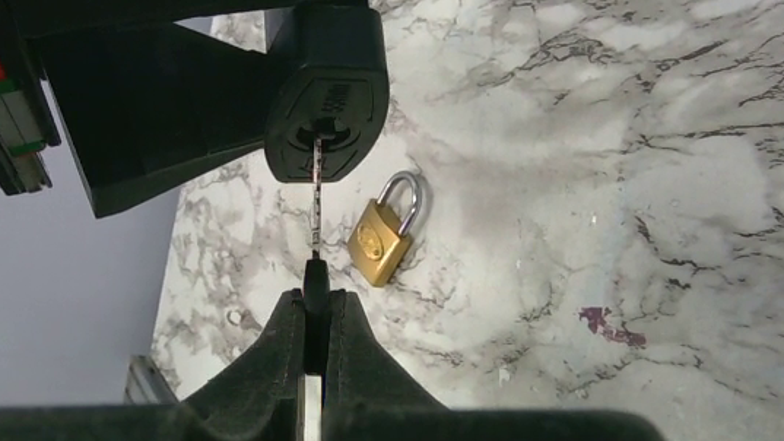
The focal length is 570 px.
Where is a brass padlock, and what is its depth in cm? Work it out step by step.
Location: (380, 241)
Edges: (362, 273), (415, 177)
Apparent size = √((415 − 362)² + (273 − 177)²) = 110 px
Physical size ≈ 5.7 cm
Distance from the camera = focal length × physical size ÷ apparent size = 570 × 5.7 ÷ 110 = 29.5 cm
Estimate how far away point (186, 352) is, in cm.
54.6
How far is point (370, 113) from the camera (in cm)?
13.6
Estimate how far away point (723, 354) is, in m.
0.164
